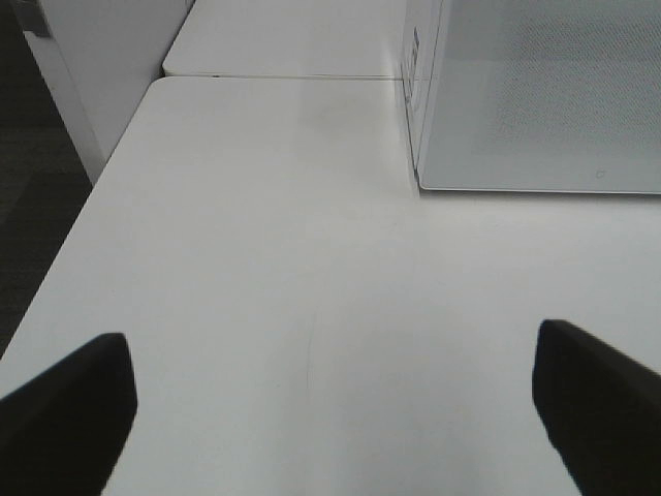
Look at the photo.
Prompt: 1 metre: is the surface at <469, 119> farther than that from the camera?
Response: No.

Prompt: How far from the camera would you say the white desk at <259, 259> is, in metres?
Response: 0.482

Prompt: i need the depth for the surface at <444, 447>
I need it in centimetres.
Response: 36.1

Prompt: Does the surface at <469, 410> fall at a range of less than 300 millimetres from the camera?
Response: No.

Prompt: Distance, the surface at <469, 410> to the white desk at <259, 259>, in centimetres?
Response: 22.4

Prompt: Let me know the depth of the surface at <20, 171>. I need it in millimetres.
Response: 1726

